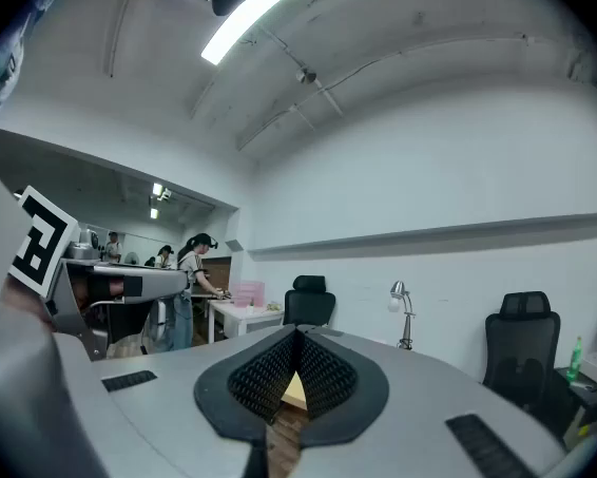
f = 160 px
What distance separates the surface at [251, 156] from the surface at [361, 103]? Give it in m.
Around 1.86 m

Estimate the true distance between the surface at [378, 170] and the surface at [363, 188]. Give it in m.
Around 0.21 m

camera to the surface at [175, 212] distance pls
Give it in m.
Around 4.66 m

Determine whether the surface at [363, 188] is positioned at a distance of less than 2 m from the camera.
Yes

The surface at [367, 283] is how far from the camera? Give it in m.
Around 1.23 m

